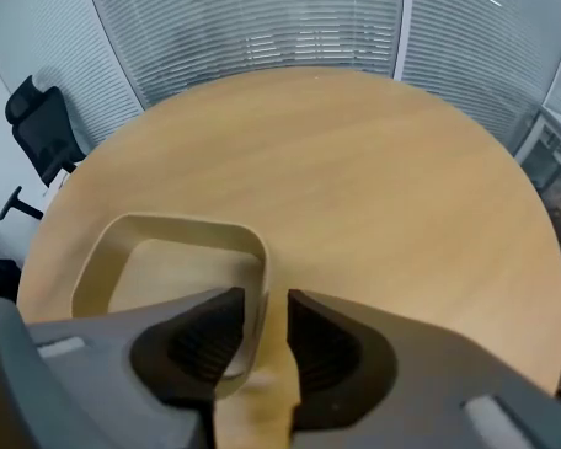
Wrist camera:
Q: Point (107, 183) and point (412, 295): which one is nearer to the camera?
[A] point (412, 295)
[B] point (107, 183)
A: [A] point (412, 295)
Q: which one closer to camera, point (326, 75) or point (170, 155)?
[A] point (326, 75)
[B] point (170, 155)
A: [B] point (170, 155)
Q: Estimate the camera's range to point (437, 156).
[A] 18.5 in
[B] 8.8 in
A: [B] 8.8 in
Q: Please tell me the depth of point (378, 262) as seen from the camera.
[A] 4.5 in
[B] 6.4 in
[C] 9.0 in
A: [B] 6.4 in
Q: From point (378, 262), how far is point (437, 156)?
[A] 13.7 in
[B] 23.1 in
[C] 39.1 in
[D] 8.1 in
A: [D] 8.1 in
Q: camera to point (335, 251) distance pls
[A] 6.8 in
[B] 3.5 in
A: [A] 6.8 in
